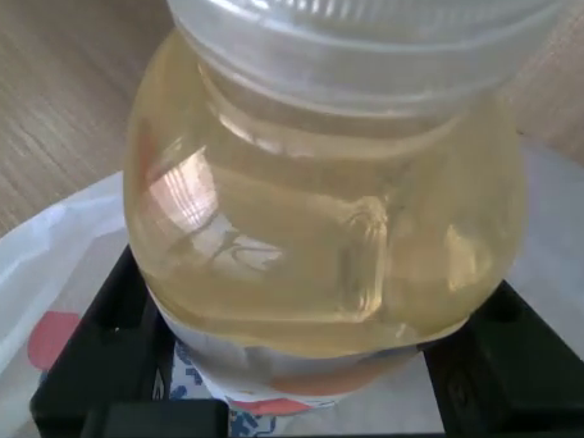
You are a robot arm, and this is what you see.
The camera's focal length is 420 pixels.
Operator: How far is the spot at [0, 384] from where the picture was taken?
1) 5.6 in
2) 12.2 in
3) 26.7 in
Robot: 1
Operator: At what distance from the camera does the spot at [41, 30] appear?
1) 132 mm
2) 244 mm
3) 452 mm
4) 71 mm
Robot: 2
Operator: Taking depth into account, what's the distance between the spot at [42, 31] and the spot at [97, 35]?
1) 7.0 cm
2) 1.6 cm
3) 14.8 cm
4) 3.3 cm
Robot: 4
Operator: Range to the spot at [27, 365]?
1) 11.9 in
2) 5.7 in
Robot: 2
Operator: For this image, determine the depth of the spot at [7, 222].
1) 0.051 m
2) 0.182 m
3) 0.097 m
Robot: 2
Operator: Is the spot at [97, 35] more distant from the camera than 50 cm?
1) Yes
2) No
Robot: 2
